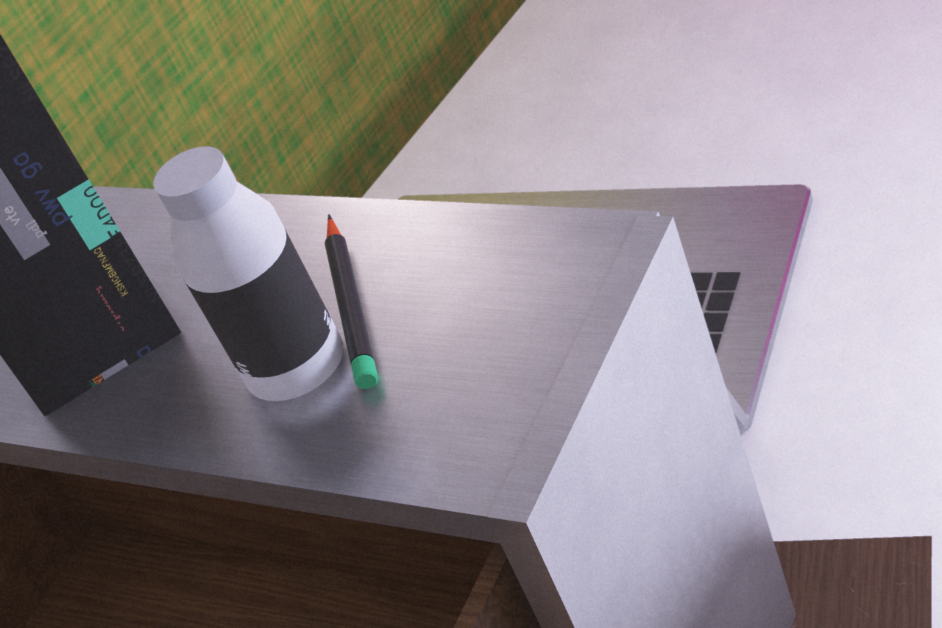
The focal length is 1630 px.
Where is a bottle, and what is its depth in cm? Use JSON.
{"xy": [247, 277], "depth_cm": 65.4}
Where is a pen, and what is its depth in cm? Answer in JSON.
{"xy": [349, 309], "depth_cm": 71.3}
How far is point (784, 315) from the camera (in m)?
1.059
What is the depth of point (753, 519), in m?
0.822
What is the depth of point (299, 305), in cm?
67.6
